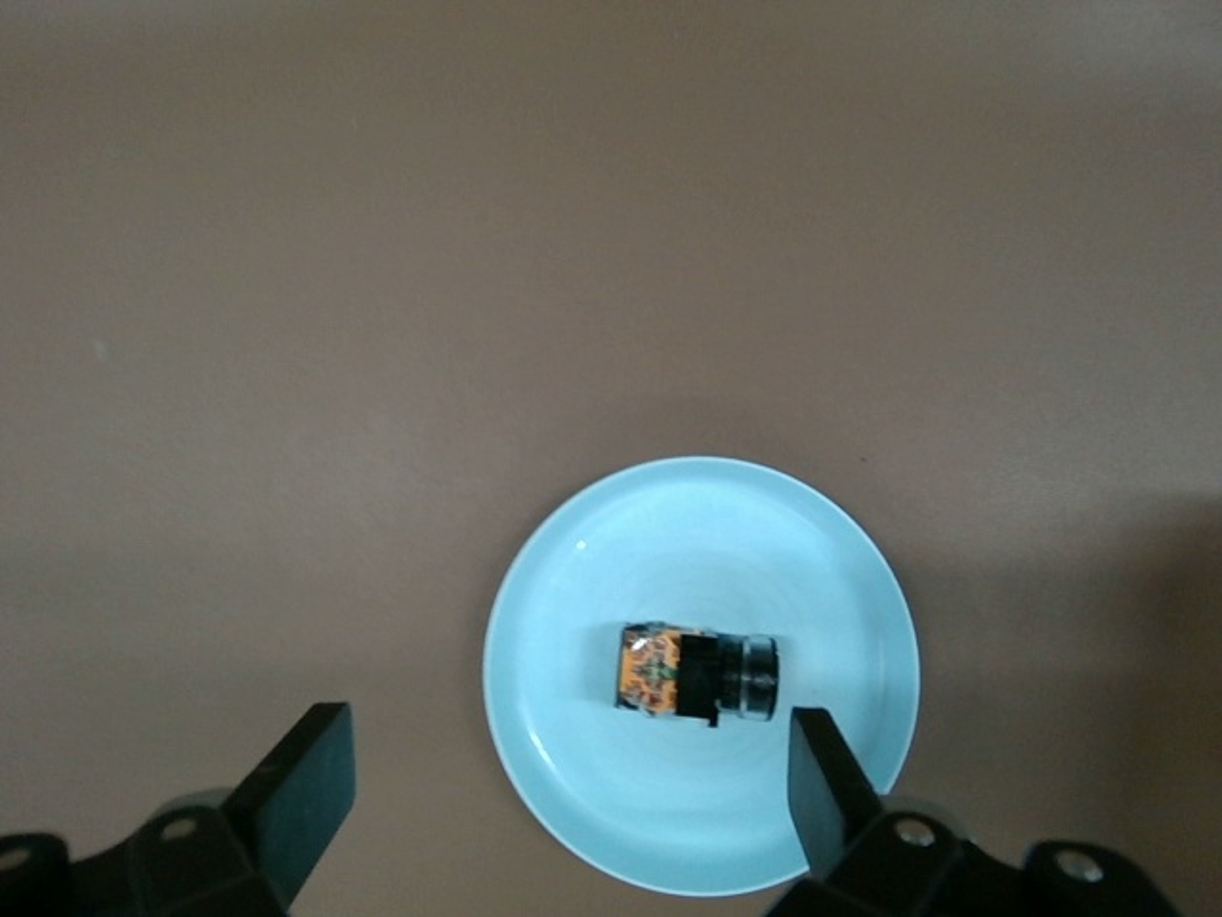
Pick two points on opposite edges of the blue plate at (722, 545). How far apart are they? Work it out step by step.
Actual size ≈ 18.7 cm
Opposite edges: (543, 824), (853, 521)
Size in the image = sqrt((853 - 543)^2 + (824 - 521)^2) = 433 px
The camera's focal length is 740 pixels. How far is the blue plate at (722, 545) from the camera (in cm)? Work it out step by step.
Depth = focal length * actual size / size in the image = 740 * 18.7 / 433 = 32.0 cm
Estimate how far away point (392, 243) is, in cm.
35.6
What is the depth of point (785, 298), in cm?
34.8
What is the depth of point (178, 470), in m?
0.350
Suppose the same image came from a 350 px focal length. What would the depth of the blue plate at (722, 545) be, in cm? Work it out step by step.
Depth = focal length * actual size / size in the image = 350 * 18.7 / 433 = 15.1 cm
